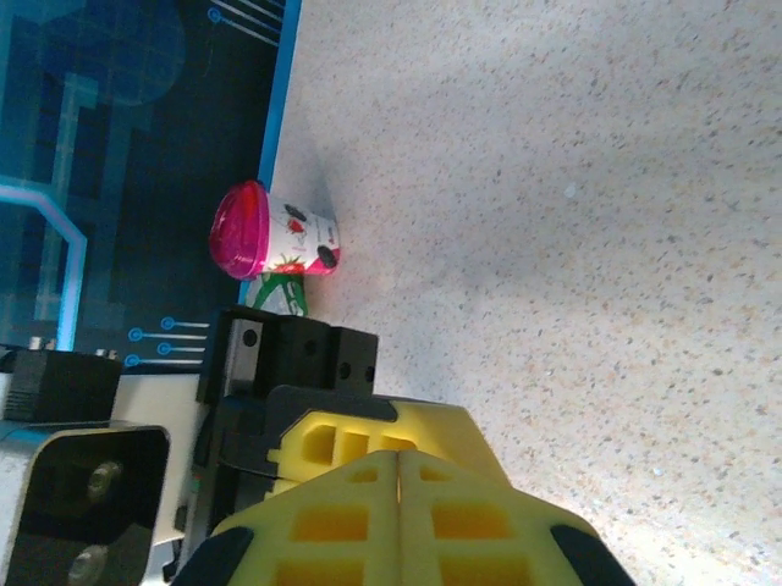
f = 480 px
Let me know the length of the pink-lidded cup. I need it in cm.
Approximately 12.7 centimeters.
